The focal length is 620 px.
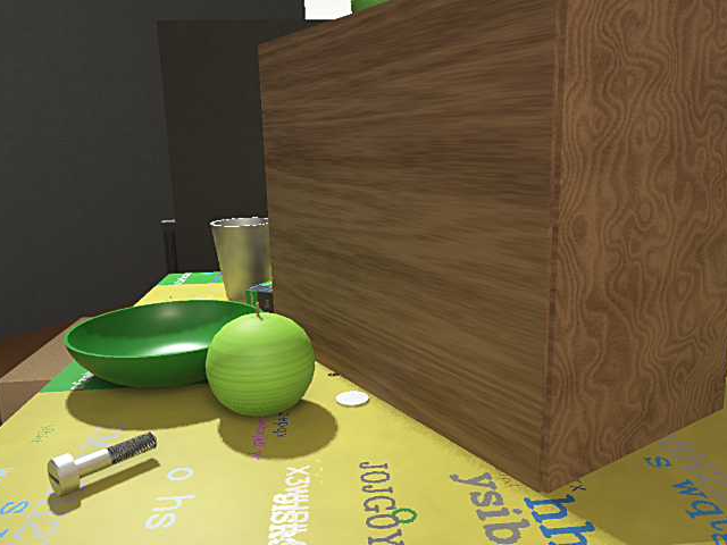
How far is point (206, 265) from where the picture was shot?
43.29 inches

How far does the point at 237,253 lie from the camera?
0.784 meters

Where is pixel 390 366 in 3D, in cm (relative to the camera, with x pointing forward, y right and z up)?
(46.8, 2.0, -7.1)

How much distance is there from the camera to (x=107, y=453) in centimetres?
38.3

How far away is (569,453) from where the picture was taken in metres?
0.357

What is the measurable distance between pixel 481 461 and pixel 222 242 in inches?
19.58

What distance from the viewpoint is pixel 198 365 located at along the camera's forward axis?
0.488 m

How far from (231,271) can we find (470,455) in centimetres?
48.0

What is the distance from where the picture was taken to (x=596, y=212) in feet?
1.095

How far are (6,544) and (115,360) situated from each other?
0.164 meters

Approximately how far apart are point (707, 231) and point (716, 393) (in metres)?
0.127

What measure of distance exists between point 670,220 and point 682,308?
63 millimetres

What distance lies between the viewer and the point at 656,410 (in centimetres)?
40.1

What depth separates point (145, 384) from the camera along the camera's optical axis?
49.3 centimetres

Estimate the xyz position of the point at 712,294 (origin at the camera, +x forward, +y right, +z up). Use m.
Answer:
(0.416, 0.238, -0.015)

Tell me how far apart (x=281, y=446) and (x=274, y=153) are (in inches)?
11.38

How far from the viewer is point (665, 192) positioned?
0.365 metres

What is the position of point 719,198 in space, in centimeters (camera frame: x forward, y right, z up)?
(40.0, 23.4, 4.9)
